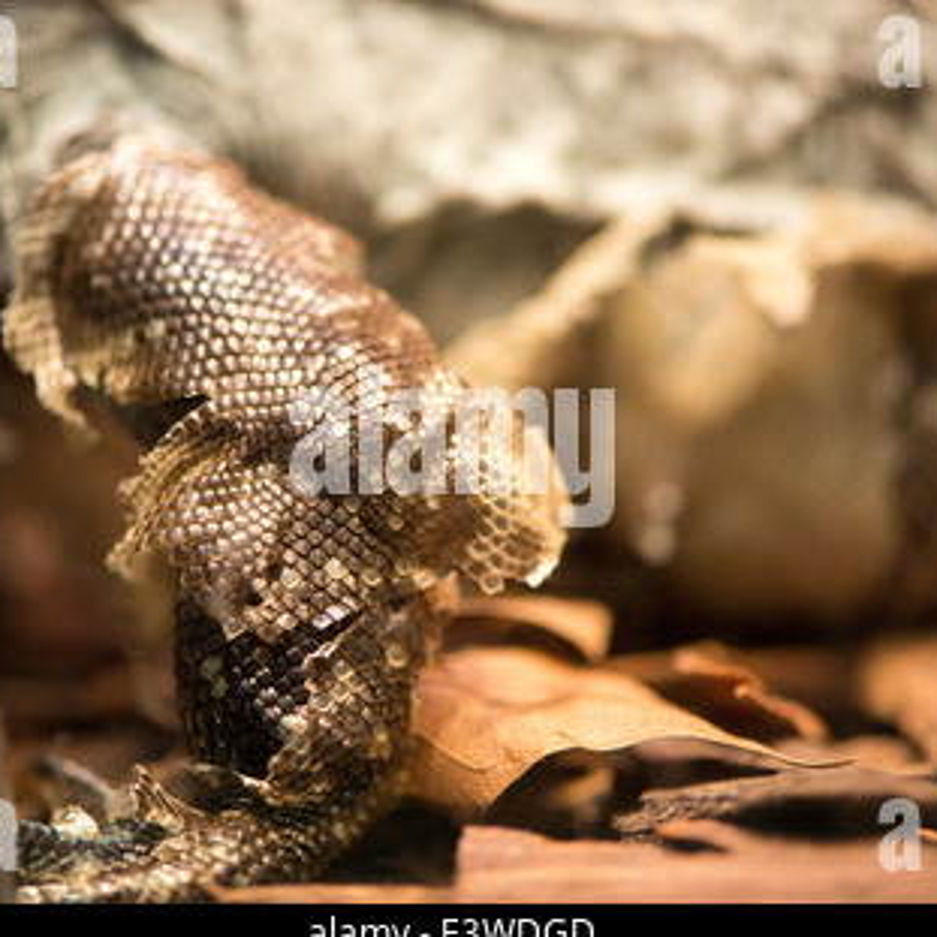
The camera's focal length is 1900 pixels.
How far does the dried plant debris seen at [537, 724] lie from the point of view of this shot in centimeters?

Approx. 23.7 cm

